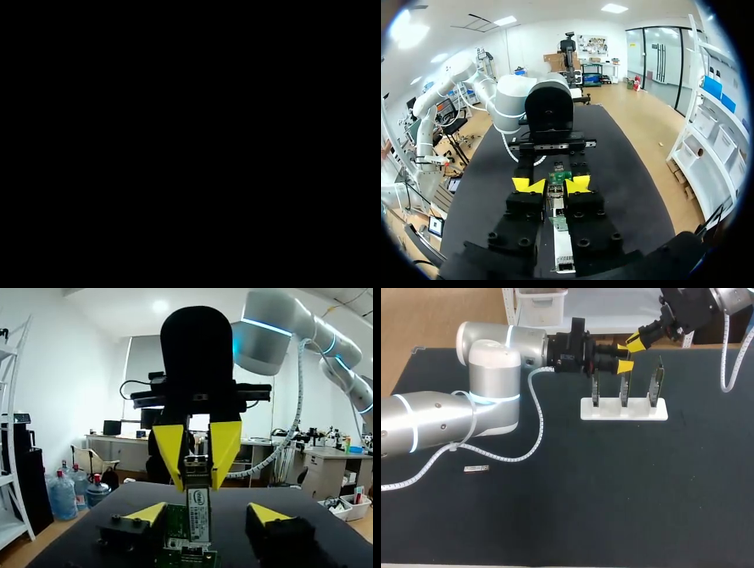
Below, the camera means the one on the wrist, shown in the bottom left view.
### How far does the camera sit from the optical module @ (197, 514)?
About 3.8 in.

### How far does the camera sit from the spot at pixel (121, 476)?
About 115.0 in.

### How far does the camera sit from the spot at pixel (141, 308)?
About 83.5 in.

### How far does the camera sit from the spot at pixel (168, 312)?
About 88.4 in.

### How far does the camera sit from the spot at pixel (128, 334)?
About 117.1 in.

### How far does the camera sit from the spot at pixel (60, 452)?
About 77.5 in.

